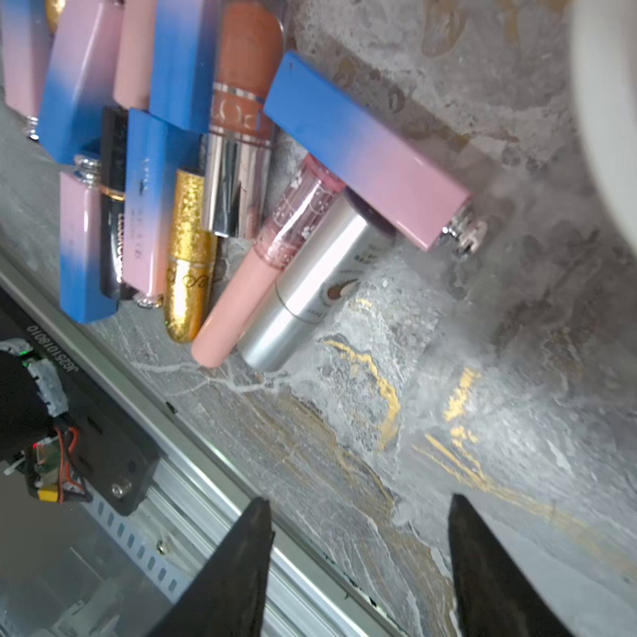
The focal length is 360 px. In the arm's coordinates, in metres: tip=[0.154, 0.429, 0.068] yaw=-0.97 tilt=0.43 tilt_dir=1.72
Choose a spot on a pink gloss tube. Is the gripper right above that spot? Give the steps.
Pink gloss tube: pixel (316, 187)
Spot straight below the gripper: (419, 411)
Error right in the picture ≈ -0.036 m
Error up in the picture ≈ 0.080 m
Picture right, in the arm's axes = (cos(yaw), sin(yaw)) = (cos(-0.97), sin(-0.97)) = (0.565, -0.825)
Picture up, in the arm's axes = (-sin(yaw), cos(yaw)) = (0.825, 0.565)
Move = error right × picture right + error up × picture up = -0.036 × (0.565, -0.825) + 0.080 × (0.825, 0.565) = (0.046, 0.075) m
Target = tip + move = (0.154, 0.429) + (0.046, 0.075) = (0.200, 0.504) m
Length of the move = √(0.046² + 0.075²) = 0.088 m
Lined up (within 0.02 m)? 0.088 ≥ 0.02, so no
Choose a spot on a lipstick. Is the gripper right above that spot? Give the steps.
Lipstick: pixel (352, 237)
Spot straight below the gripper: (419, 411)
Error right in the picture ≈ -0.020 m
Error up in the picture ≈ 0.066 m
Picture right, in the arm's axes = (cos(yaw), sin(yaw)) = (cos(-0.97), sin(-0.97)) = (0.565, -0.825)
Picture up, in the arm's axes = (-sin(yaw), cos(yaw)) = (0.825, 0.565)
Move = error right × picture right + error up × picture up = -0.020 × (0.565, -0.825) + 0.066 × (0.825, 0.565) = (0.043, 0.054) m
Target = tip + move = (0.154, 0.429) + (0.043, 0.054) = (0.197, 0.483) m
Length of the move = √(0.043² + 0.054²) = 0.069 m
Lined up (within 0.02 m)? 0.069 ≥ 0.02, so no
